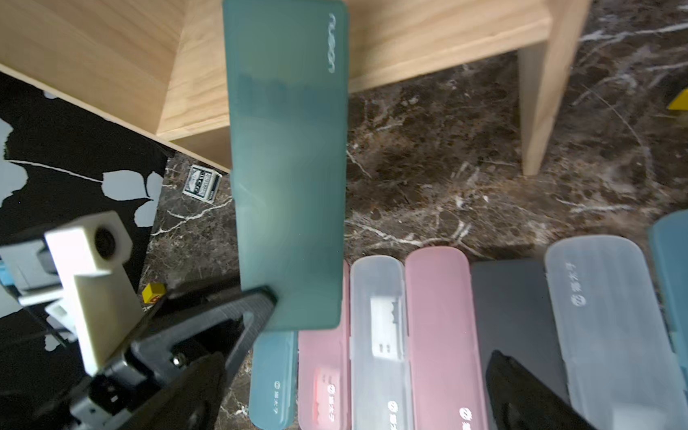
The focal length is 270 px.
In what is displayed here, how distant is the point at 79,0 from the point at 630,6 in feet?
1.891

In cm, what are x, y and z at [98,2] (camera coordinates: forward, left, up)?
(27.4, 24.1, 19.5)

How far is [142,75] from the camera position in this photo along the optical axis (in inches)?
11.94

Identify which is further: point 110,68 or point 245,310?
point 110,68

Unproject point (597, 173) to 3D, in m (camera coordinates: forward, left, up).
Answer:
(0.282, -0.270, 0.042)

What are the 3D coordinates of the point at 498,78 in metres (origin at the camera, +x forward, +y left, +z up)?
(0.354, -0.205, 0.169)

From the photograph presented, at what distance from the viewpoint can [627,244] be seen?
0.248m

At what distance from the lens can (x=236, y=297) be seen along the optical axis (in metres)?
0.178

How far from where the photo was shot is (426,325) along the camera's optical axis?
0.324m

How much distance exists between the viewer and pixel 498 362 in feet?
0.290

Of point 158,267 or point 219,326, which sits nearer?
point 219,326

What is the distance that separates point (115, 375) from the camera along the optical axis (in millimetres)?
156

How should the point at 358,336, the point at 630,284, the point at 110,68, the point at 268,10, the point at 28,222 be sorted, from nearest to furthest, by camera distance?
the point at 268,10 → the point at 630,284 → the point at 110,68 → the point at 358,336 → the point at 28,222

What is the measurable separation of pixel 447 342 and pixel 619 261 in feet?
0.588

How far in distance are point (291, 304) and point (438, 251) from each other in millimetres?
214

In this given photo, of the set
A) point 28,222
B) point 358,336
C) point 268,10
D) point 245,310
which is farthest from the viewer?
point 28,222

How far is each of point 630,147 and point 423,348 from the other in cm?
29.8

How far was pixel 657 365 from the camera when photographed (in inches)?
8.77

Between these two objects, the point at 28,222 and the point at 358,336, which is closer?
the point at 358,336

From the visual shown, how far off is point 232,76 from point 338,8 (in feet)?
0.219

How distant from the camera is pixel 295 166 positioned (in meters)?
0.164

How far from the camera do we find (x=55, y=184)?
572 millimetres

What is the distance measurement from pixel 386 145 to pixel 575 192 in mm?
238
